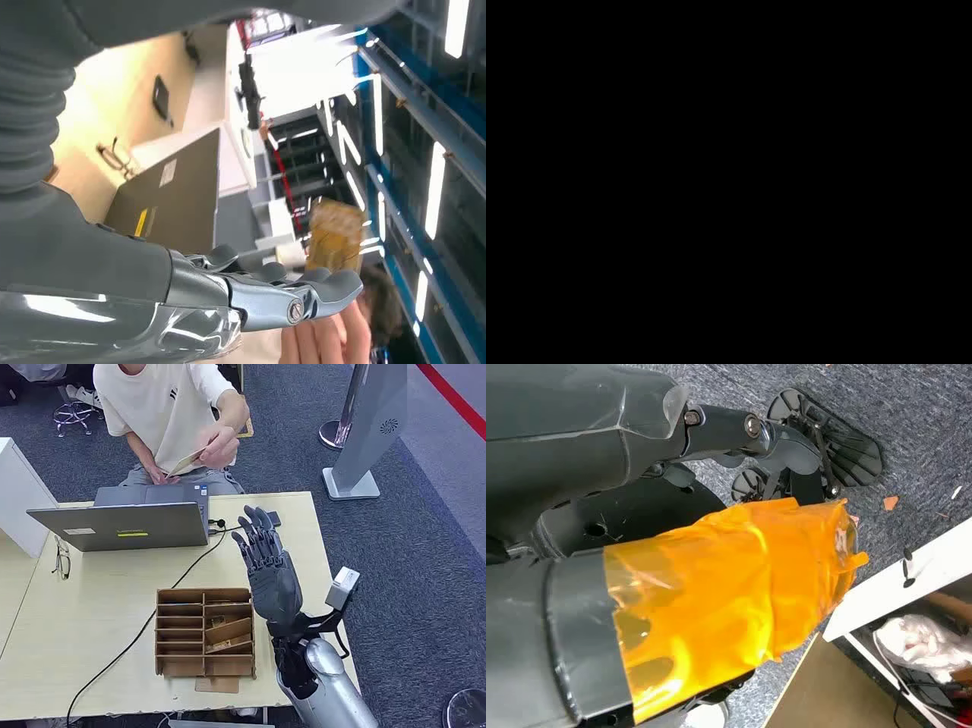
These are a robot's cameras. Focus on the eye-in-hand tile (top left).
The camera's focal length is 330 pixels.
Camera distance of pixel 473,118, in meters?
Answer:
It's roughly 2.703 m from the lens.
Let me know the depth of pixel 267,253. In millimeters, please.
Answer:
Roughly 3224 mm from the viewpoint.
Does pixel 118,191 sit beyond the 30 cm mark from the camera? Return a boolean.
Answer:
True
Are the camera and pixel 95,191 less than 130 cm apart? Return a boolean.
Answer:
True
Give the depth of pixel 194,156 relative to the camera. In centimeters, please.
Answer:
Somewhere near 58.0 cm.
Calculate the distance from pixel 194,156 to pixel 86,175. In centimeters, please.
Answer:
That's roughly 19.8 cm.
